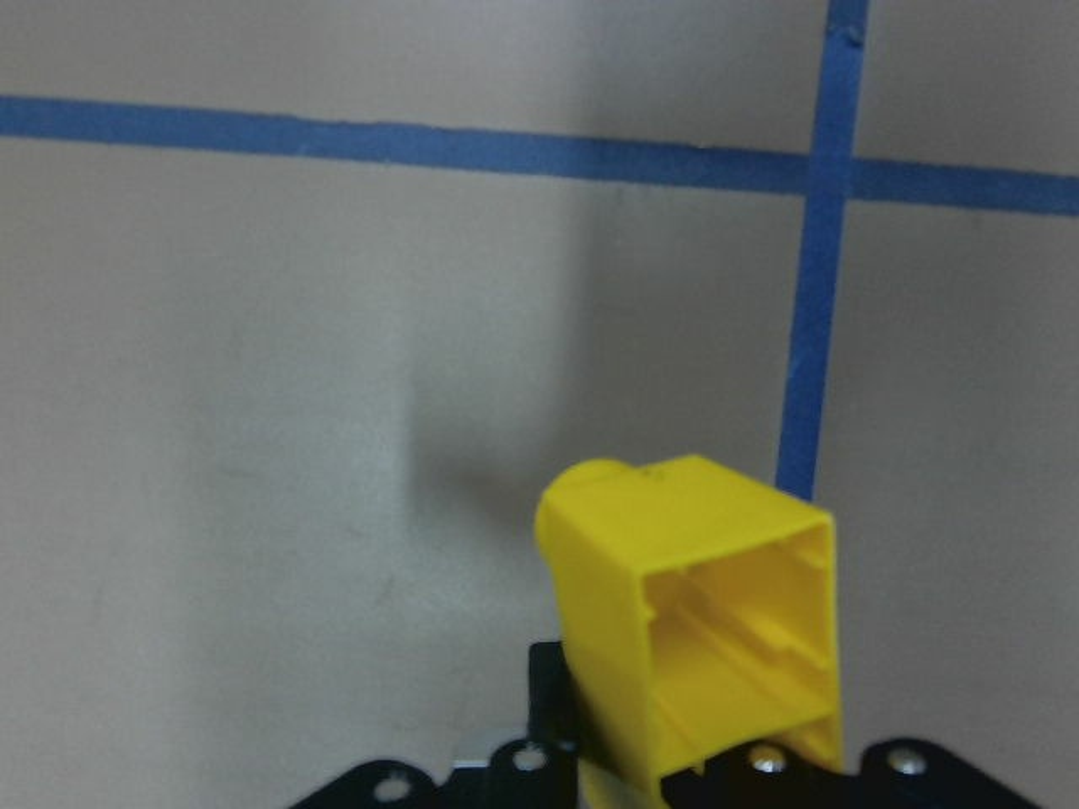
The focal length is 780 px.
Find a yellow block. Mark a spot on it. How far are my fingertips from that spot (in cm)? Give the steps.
Where the fingertips would meet: pixel (604, 688), depth ~ 16.0 cm
Yellow block: pixel (661, 551), depth ~ 10.7 cm
Forward = object depth - fingertip depth = 10.7 - 16.0 = -5.3 cm
Right of the fingertips ~ 0.4 cm
Down from the fingertips ~ -3.8 cm
Distance = sqrt(forward**2 + right**2 + down**2) = sqrt((-5.3)**2 + 0.4**2 + (-3.8)**2) = 6.5 cm
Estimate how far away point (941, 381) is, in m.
0.202
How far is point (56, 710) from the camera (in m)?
0.213
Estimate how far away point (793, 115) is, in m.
0.195
